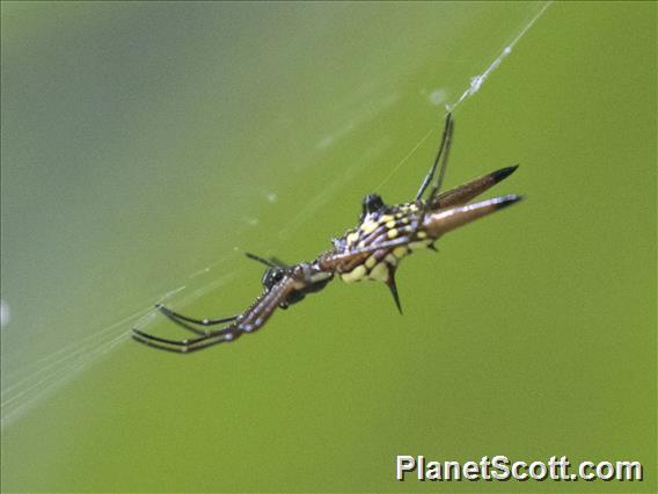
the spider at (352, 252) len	21 millimetres
